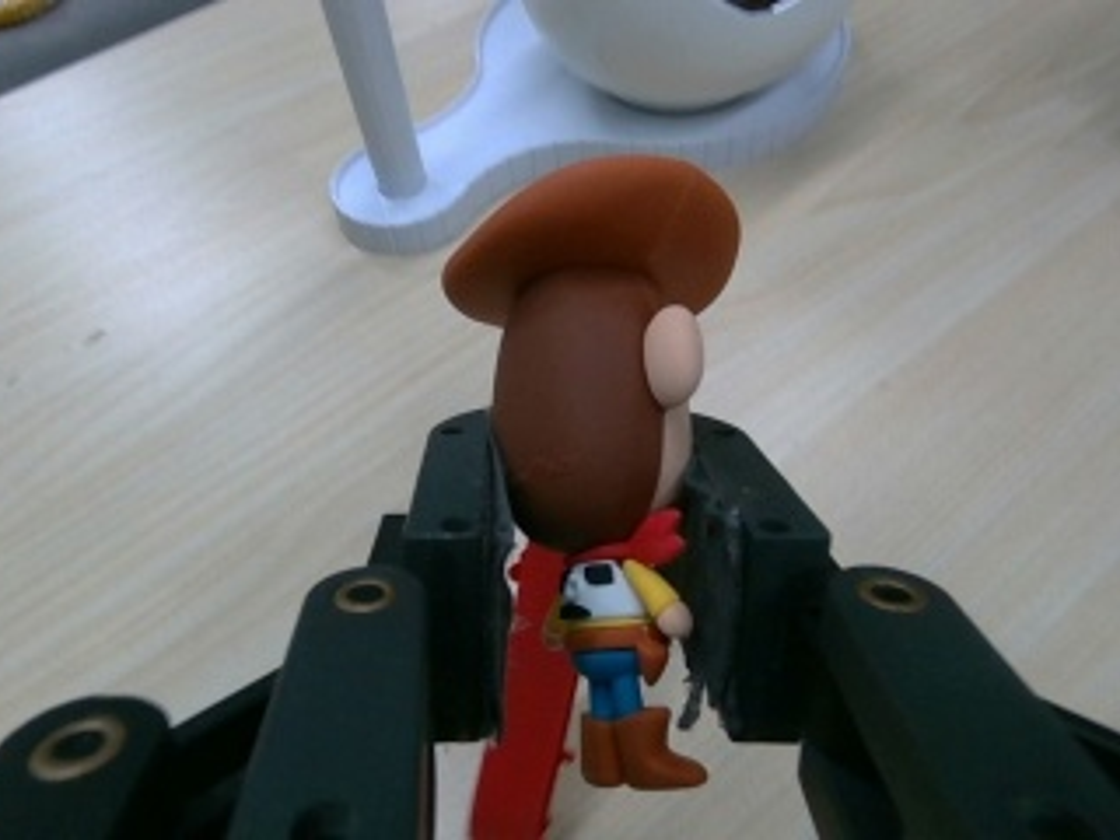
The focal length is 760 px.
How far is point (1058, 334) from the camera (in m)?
0.249
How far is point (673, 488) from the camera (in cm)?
9.7
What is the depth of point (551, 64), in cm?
33.5
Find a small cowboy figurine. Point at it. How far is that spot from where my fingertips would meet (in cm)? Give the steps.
Where the fingertips would meet: pixel (586, 471), depth ≈ 11.4 cm
Small cowboy figurine: pixel (617, 621), depth ≈ 8.8 cm
Ahead = object depth − fingertip depth = 8.8 − 11.4 = -2.6 cm
Right of the fingertips ≈ 0.1 cm
Down from the fingertips ≈ 1.6 cm
Straight-line distance = √(ahead² + right² + down²) = √((-2.6)² + 0.1² + 1.6²) = 3.1 cm
